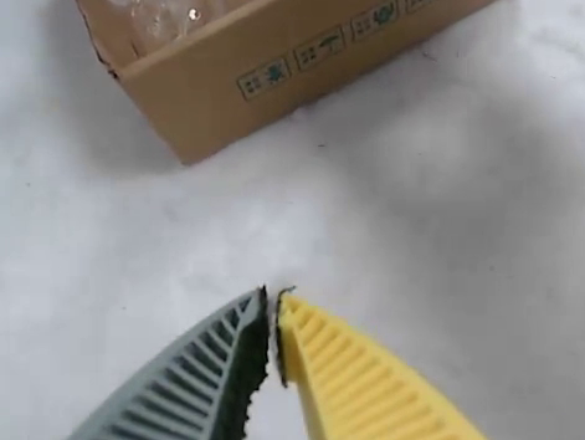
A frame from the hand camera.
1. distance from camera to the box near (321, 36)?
0.198m
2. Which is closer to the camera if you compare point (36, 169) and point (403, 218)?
point (403, 218)
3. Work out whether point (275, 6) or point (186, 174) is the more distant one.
point (186, 174)
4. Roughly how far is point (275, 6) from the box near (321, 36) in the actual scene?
0.024m
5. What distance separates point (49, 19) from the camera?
0.284m
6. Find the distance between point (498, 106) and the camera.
0.200m
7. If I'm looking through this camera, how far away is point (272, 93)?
0.213m
